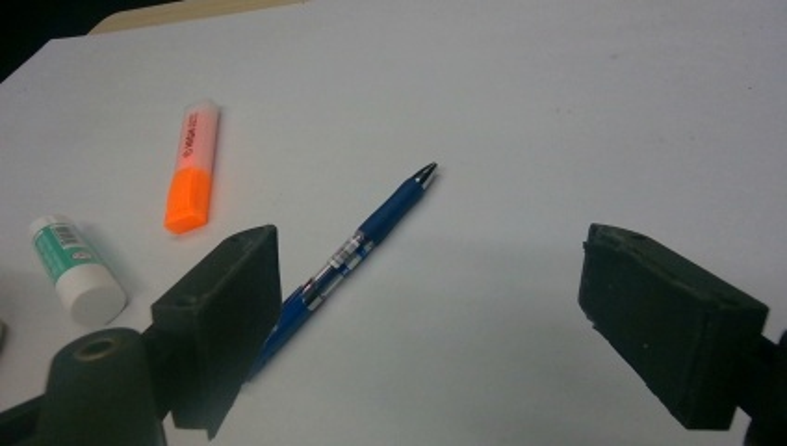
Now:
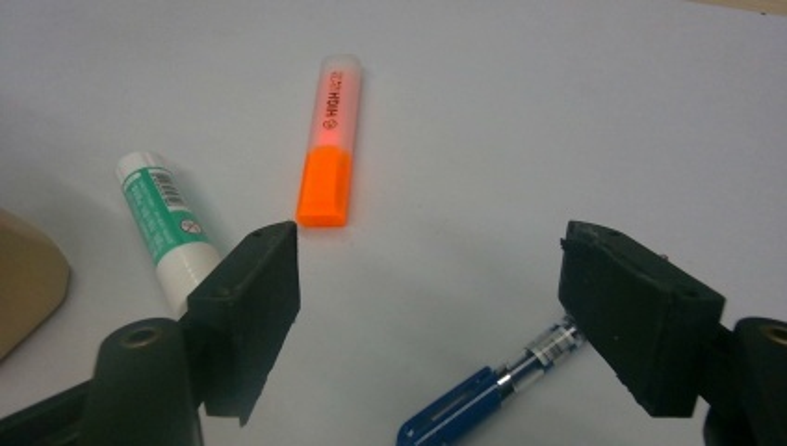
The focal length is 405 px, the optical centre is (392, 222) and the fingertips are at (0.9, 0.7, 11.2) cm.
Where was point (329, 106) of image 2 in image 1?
[187, 140]
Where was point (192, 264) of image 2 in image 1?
[78, 278]
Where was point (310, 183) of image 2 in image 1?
[173, 198]
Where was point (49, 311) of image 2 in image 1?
out of view
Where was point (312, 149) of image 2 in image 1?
[175, 173]
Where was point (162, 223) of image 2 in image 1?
[57, 258]
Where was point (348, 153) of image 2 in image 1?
[203, 170]
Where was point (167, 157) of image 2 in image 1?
[68, 215]
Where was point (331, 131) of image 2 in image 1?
[188, 157]
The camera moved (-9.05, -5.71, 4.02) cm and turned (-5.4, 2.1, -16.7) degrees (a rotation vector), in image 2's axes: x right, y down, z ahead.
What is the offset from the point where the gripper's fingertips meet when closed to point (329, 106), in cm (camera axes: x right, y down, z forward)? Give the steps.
In image 1: (187, 140)
Lens distortion: small
Without the rotation = (187, 140) rotated by (5.4, -2.1, 16.7) degrees = (201, 37)
Disparity in x = 201 - 329 = -128 px
Pixels from centre = 201 - 392 = -191 px
Depth = (focal length * move right - pixels from centre * move ahead) / disparity = (405 * (-9.05) - (-191) * 4.02) / (-128) = (-3665.25 - (-767.82)) / (-128) = -2897.43 / (-128) = 22.6 cm
Right of the camera = (x - centre x) * depth / focal length = (329 - 392) * 22.6 / 405 = -3.5 cm
Down from the camera = (y - centre y) * depth / focal length = (106 - 222) * 22.6 / 405 = -6.5 cm
Offset = (right, down, depth) - fingertips = (-3.5, -6.5, 22.6) - (0.9, 0.7, 11.2) = (-4.4, -7.2, 11.4) cm
Would the fingertips close on that exact spot? no
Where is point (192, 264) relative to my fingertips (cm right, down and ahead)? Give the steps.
In image 1: (78, 278)
Lens distortion: small
Without the rotation = (78, 278) rotated by (5.4, -2.1, 16.7) degrees = (56, 144)
Disparity in x = 56 - 192 = -136 px
Pixels from centre = 56 - 392 = -336 px
Depth = (focal length * move right - pixels from centre * move ahead) / disparity = (405 * (-9.05) - (-336) * 4.02) / (-136) = (-3665.25 - (-1350.72)) / (-136) = -2314.53 / (-136) = 17.0 cm
Right of the camera = (x - centre x) * depth / focal length = (192 - 392) * 17.0 / 405 = -8.4 cm
Down from the camera = (y - centre y) * depth / focal length = (264 - 222) * 17.0 / 405 = 1.8 cm
Offset = (right, down, depth) - fingertips = (-8.4, 1.8, 17.0) - (0.9, 0.7, 11.2) = (-9.3, 1.1, 5.8) cm
Would the fingertips close on that exact spot? no
